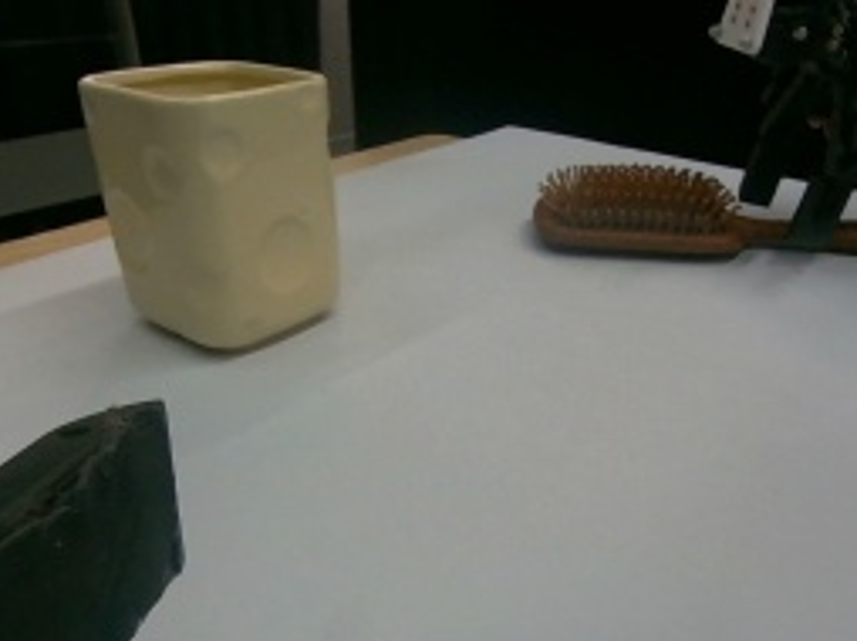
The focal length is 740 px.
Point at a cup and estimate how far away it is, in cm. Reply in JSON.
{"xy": [207, 129], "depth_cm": 27.6}
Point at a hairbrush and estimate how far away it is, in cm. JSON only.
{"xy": [615, 207], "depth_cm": 44.5}
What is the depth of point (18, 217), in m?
1.62
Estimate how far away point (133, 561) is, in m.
0.08
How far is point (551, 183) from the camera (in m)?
0.46
